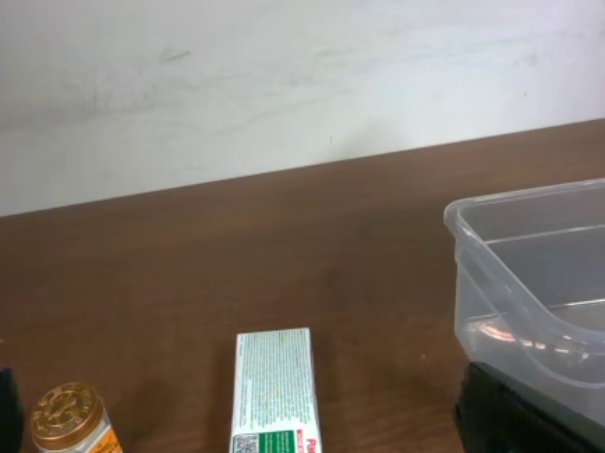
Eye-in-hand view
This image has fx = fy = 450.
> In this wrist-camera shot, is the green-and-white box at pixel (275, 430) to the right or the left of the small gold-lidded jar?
Right
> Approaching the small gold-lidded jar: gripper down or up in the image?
Down
